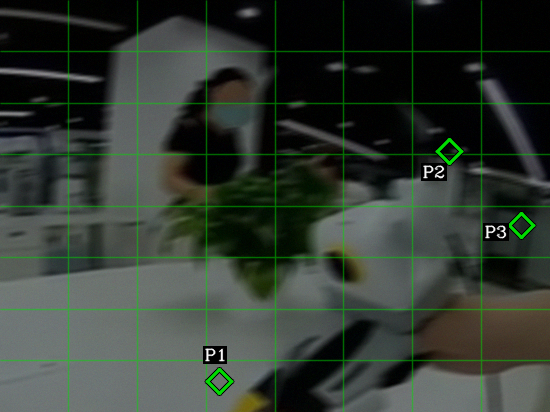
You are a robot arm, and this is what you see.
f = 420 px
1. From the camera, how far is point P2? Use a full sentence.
Looking through the camera, point P2 is about 5.59 m away.
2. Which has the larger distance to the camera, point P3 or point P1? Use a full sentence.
Between point P3 and point P1, the greater distance from the camera belongs to point P3.
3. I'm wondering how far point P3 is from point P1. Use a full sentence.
Point P1 and point P3 are 5.64 m apart.
